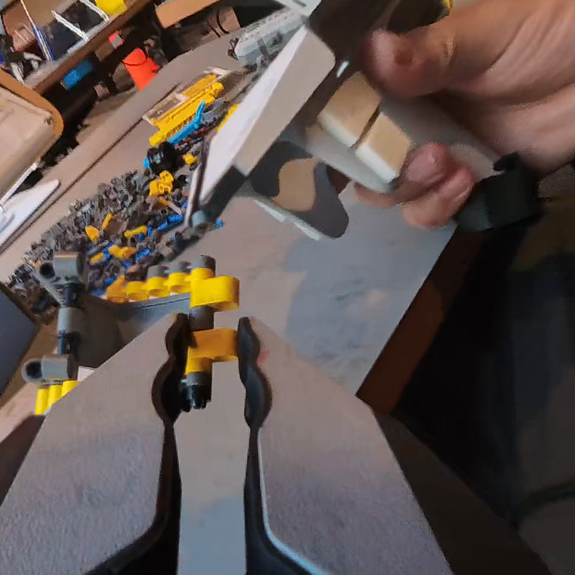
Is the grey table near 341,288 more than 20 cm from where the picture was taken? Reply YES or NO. YES.
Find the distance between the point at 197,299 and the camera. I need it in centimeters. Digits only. 14.4
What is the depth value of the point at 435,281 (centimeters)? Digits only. 26.0
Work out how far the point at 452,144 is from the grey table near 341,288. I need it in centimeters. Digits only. 8.3
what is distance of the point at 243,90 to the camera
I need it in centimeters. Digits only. 63.2
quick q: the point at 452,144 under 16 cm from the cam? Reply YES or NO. NO.
